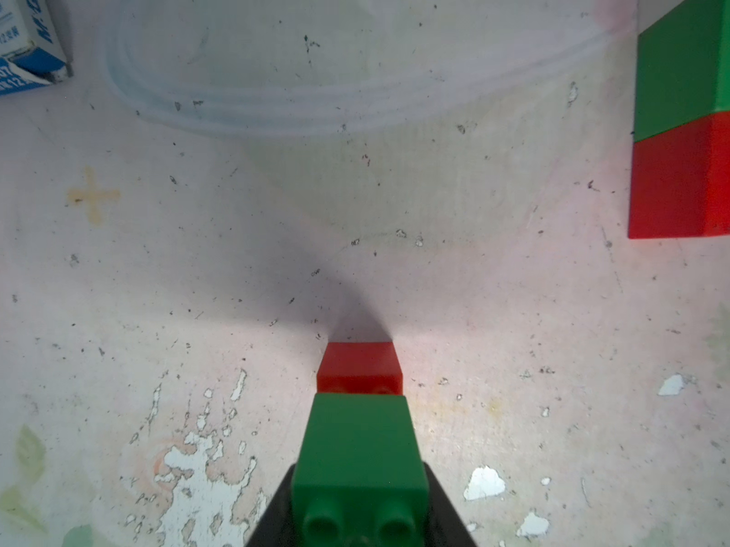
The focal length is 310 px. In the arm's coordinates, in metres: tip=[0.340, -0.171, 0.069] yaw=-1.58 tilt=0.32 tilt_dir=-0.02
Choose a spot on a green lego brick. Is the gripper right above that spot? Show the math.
Green lego brick: pixel (360, 485)
Where the gripper would land: (358, 384)
Gap right in the image ≈ 0.001 m
Gap up in the image ≈ 0.015 m, ignoring height (the point only appears below the landing spot because of the viewpoint)
Image right, in the arm's axes = (cos(yaw), sin(yaw)) = (cos(-1.58), sin(-1.58)) = (-0.009, -1.000)
Image up, in the arm's axes = (-sin(yaw), cos(yaw)) = (1.000, -0.009)
Move = gap right * image right + gap up * image up = 0.001 * (-0.009, -1.000) + 0.015 * (1.000, -0.009) = (0.015, -0.001) m
Goal = tip + move = (0.340, -0.171) + (0.015, -0.001) = (0.355, -0.172) m
Length of the move = sqrt(0.015^2 + (-0.001)^2) = 0.015 m
Lined up (within 0.02 m)? 0.015 < 0.02, so yes
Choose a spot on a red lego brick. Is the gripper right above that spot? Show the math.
Red lego brick: pixel (719, 173)
Where the gripper would land: (358, 384)
Gap right in the image ≈ 0.123 m
Gap up in the image ≈ 0.086 m
Image right, in the arm's axes = (cos(yaw), sin(yaw)) = (cos(-1.58), sin(-1.58)) = (-0.009, -1.000)
Image up, in the arm's axes = (-sin(yaw), cos(yaw)) = (1.000, -0.009)
Move = gap right * image right + gap up * image up = 0.123 * (-0.009, -1.000) + 0.086 * (1.000, -0.009) = (0.085, -0.124) m
Goal = tip + move = (0.340, -0.171) + (0.085, -0.124) = (0.425, -0.295) m
Length of the move = sqrt(0.085^2 + (-0.124)^2) = 0.150 m
Lined up (within 0.02 m)? 0.150 >= 0.02, so no
